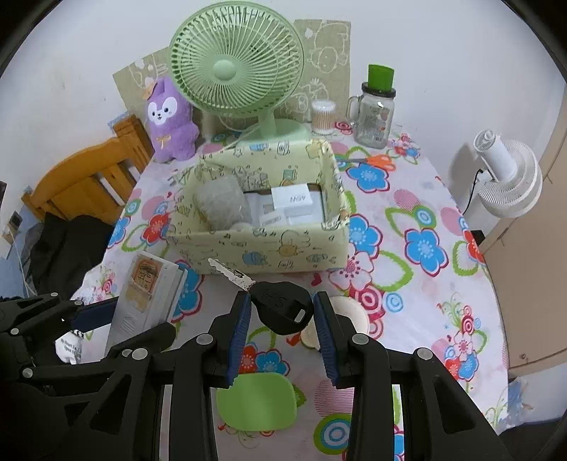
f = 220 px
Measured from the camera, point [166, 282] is 5.0 inches away.
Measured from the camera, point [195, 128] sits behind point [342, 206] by 8.8 inches.
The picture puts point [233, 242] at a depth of 8.5 inches.
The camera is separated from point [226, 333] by 3.3 inches.
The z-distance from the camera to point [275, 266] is 10.3 inches.
